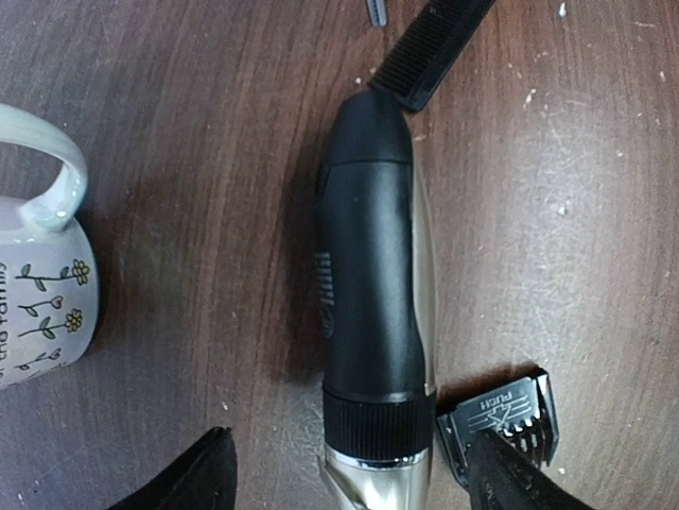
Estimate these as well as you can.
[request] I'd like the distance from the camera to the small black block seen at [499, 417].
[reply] 0.124 m
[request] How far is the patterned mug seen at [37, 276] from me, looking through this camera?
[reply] 0.103 m
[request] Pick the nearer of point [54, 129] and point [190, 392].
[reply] Point [54, 129]
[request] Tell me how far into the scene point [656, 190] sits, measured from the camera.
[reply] 0.124 m
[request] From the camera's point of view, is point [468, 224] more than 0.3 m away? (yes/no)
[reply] No
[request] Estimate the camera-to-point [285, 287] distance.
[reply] 0.140 m
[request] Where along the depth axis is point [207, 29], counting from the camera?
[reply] 0.139 m
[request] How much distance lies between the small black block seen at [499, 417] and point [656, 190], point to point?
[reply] 0.128 m
